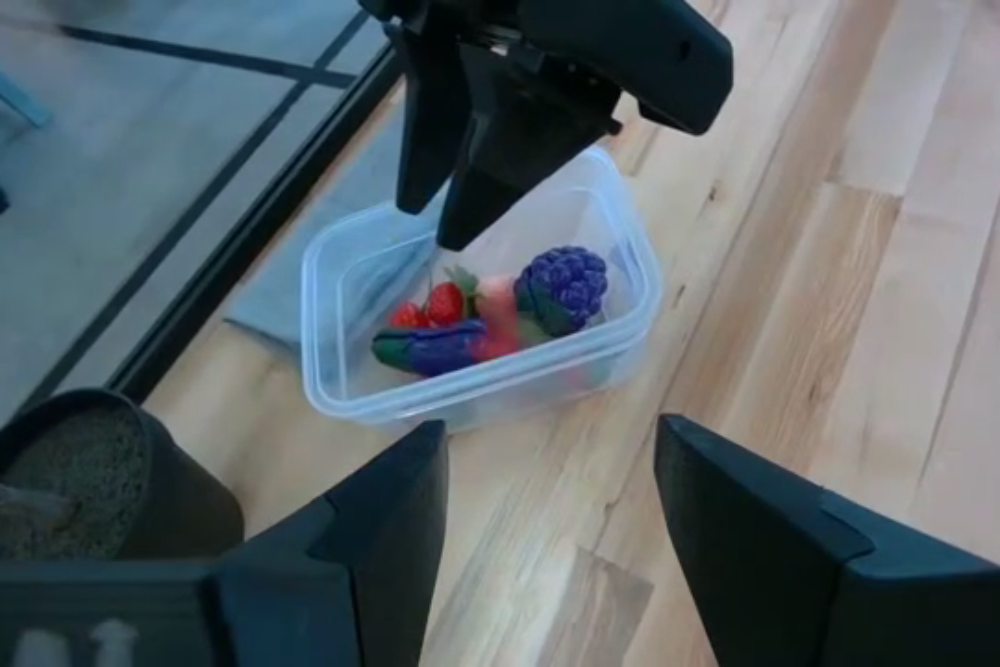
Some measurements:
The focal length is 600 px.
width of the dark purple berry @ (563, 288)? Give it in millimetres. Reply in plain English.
In reality, the dark purple berry @ (563, 288) is 45 millimetres wide.
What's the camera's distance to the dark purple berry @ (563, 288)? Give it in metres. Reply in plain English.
The dark purple berry @ (563, 288) has a depth from the camera of 0.323 metres.
